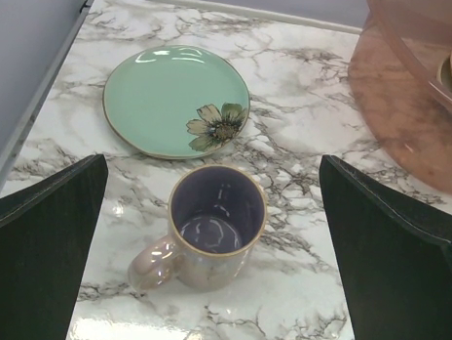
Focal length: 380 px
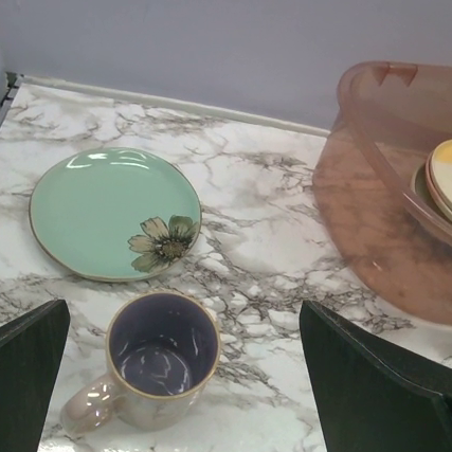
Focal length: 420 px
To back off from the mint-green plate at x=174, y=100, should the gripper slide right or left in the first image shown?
Right
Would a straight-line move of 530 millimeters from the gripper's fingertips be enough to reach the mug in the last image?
Yes
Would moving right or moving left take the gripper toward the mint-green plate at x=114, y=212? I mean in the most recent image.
Left
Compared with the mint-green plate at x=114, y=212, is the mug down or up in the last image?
Down
